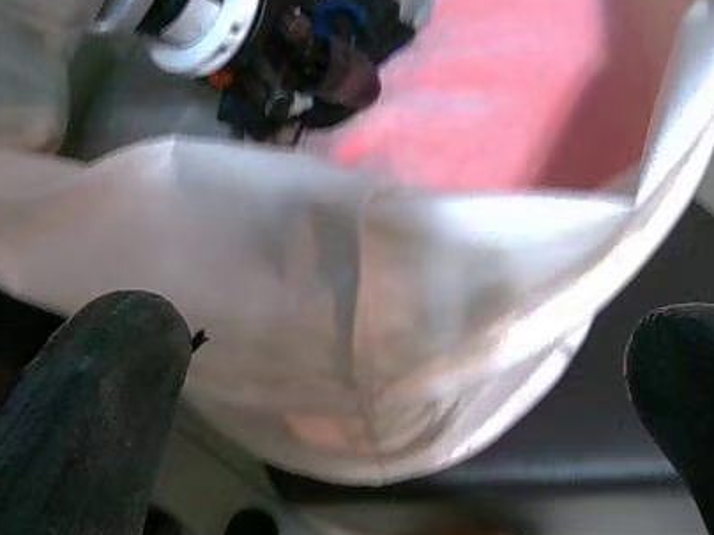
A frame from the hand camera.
What's the range from the camera to the spot at pixel <384, 184> (cm)? Roughly is fine. 23 centimetres.
Need the closer of the spot at pixel <75, 136> and the spot at pixel <407, 241> to the camera. I'd say the spot at pixel <407, 241>.
Along the viewing direction, how far away is the spot at pixel <485, 311> (cm)? Roughly is fine. Approximately 24 centimetres.
the depth at the spot at pixel <172, 405> (cm)? Roughly is fine. It's roughly 10 centimetres from the lens.
Find the real distance, not the image one, between the spot at pixel <135, 170> and the spot at pixel <407, 241>. I need it in cm. Roughly is fine. 11 centimetres or so.
How far from the camera would you say the spot at pixel <239, 189> is (cm)? Roughly is fine. The camera is 25 centimetres from the spot at pixel <239, 189>.
Give an estimate of the distance between the spot at pixel <75, 136> and the spot at pixel <384, 184>. I need it in cm. Roughly is fine. About 23 centimetres.
What's the as-the-crow-flies distance from the spot at pixel <172, 405> to the spot at pixel <485, 311> (cm)? Roughly is fine. Roughly 16 centimetres.
